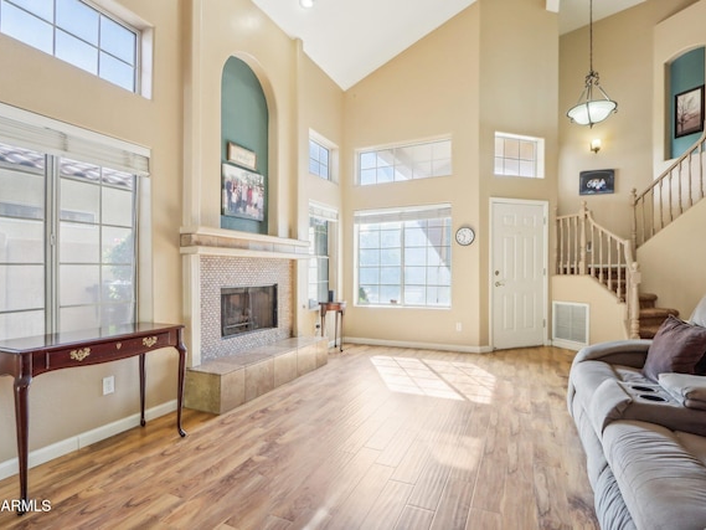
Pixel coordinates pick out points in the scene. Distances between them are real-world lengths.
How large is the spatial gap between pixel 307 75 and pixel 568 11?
4.53 meters

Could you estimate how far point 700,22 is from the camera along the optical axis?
16.9ft

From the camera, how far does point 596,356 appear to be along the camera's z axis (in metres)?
2.71

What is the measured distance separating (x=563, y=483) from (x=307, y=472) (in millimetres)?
1448

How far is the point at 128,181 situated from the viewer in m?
2.92

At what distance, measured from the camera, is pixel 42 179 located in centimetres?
240

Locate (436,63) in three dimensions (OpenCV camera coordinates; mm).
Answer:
(1221, -2942, 5403)

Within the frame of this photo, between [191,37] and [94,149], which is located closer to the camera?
[94,149]

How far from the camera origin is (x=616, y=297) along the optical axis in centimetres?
473

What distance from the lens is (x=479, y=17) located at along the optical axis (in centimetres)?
512

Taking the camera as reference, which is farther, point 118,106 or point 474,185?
point 474,185

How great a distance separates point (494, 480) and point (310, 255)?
347cm

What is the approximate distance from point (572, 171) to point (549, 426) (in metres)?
5.01

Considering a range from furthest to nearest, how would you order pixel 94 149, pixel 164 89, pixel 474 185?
pixel 474 185 → pixel 164 89 → pixel 94 149

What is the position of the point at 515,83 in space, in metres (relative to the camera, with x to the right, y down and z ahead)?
(2.38, -2.64, 5.37)

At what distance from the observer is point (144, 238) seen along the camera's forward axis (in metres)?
2.96

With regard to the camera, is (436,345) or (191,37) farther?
(436,345)

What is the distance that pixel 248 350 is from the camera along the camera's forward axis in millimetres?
3883

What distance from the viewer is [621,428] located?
5.44 ft

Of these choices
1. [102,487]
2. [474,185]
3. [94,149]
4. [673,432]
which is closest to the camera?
[673,432]

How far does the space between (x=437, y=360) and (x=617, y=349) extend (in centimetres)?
232

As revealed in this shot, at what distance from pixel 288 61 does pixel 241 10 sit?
85 centimetres

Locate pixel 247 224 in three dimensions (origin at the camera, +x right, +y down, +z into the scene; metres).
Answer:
(-1.15, -0.45, 4.06)
